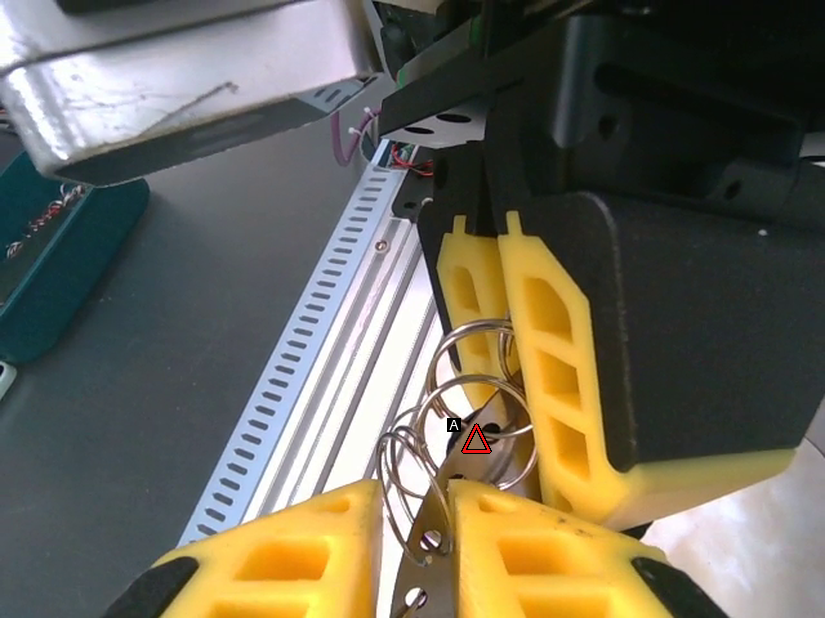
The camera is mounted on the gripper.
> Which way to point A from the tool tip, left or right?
right
